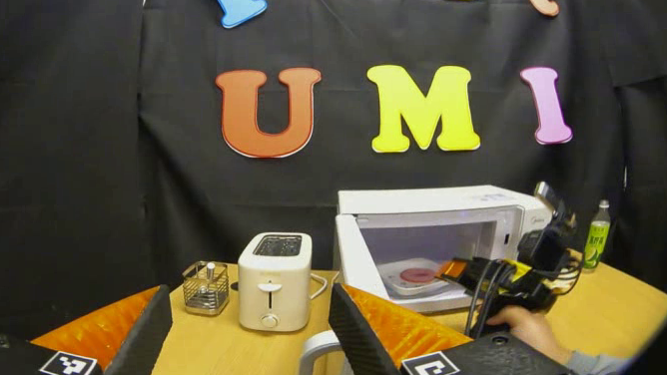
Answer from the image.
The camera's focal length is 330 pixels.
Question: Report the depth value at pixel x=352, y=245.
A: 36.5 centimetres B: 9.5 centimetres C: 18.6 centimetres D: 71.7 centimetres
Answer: A

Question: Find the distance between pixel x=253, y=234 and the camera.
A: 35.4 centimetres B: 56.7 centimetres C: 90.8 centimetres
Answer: C

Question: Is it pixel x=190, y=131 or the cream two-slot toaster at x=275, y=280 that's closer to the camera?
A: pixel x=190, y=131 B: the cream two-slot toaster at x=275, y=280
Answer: B

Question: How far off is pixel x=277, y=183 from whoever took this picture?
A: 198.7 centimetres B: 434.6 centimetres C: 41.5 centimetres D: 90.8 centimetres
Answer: D

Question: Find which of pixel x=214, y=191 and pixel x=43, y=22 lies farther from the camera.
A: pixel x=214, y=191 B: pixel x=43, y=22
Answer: A

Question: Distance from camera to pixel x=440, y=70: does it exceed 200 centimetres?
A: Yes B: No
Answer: B

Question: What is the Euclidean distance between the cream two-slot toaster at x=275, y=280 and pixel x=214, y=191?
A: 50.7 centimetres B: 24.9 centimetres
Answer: A

